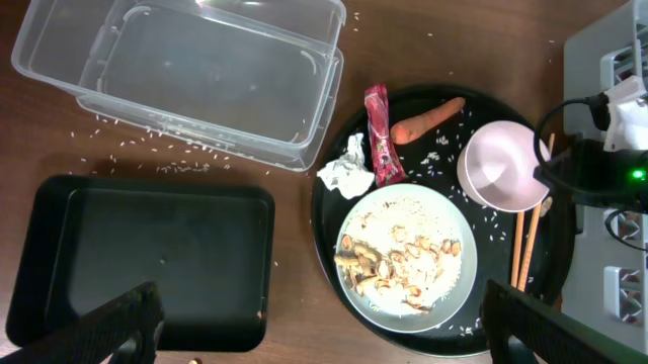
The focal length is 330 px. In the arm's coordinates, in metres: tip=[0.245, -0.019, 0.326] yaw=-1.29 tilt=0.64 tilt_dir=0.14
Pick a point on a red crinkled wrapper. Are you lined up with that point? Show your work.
Red crinkled wrapper: at (388, 168)
Spot straight below the gripper: (296, 253)
Error right in the picture ≈ 0.119 m
Error up in the picture ≈ 0.112 m
Picture right, in the arm's axes = (cos(yaw), sin(yaw)) = (cos(-1.29), sin(-1.29)) = (0.277, -0.961)
Picture up, in the arm's axes = (-sin(yaw), cos(yaw)) = (0.961, 0.277)
Move = error right × picture right + error up × picture up = 0.119 × (0.277, -0.961) + 0.112 × (0.961, 0.277) = (0.141, -0.083) m
New position = tip + move = (0.245, -0.019) + (0.141, -0.083) = (0.386, -0.102) m
Distance to move = √(0.141² + (-0.083)²) = 0.164 m
Lined up (within 0.02 m)? 0.164 ≥ 0.02, so no
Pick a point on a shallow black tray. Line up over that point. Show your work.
Shallow black tray: at (123, 233)
Spot straight below the gripper: (296, 253)
Error right in the picture ≈ -0.215 m
Error up in the picture ≈ 0.023 m
Picture right, in the arm's axes = (cos(yaw), sin(yaw)) = (cos(-1.29), sin(-1.29)) = (0.277, -0.961)
Picture up, in the arm's axes = (-sin(yaw), cos(yaw)) = (0.961, 0.277)
Move = error right × picture right + error up × picture up = -0.215 × (0.277, -0.961) + 0.023 × (0.961, 0.277) = (-0.037, 0.213) m
New position = tip + move = (0.245, -0.019) + (-0.037, 0.213) = (0.208, 0.194) m
Distance to move = √((-0.037)² + 0.213²) = 0.216 m
Lined up to begin with (within 0.02 m)? 0.216 ≥ 0.02, so no
